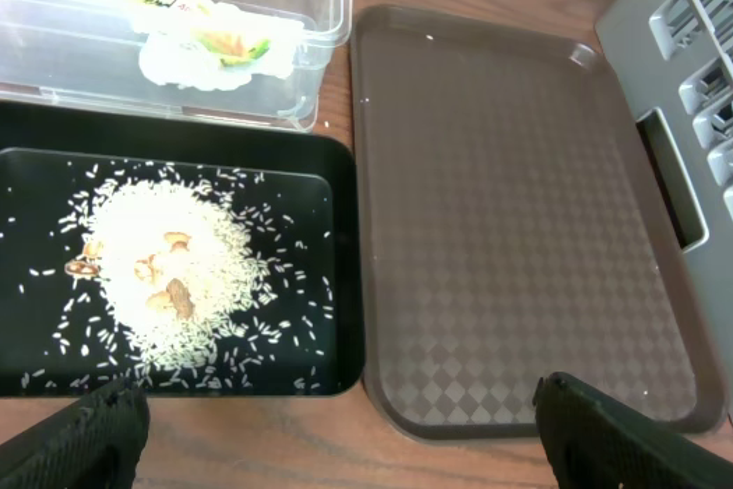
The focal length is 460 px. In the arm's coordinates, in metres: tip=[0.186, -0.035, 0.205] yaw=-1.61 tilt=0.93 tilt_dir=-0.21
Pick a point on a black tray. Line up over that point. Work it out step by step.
Black tray: pixel (14, 155)
Spot straight below the gripper: (256, 436)
Gap right in the picture ≈ -0.188 m
Gap up in the picture ≈ 0.180 m
Picture right, in the arm's axes = (cos(yaw), sin(yaw)) = (cos(-1.61), sin(-1.61)) = (-0.039, -0.999)
Picture up, in the arm's axes = (-sin(yaw), cos(yaw)) = (0.999, -0.039)
Move = gap right · picture right + gap up · picture up = -0.188 · (-0.039, -0.999) + 0.180 · (0.999, -0.039) = (0.187, 0.181) m
Target = tip + move = (0.186, -0.035) + (0.187, 0.181) = (0.373, 0.146) m
Distance to move = √(0.187² + 0.181²) = 0.260 m
Lined up already (within 0.02 m)? 0.260 ≥ 0.02, so no
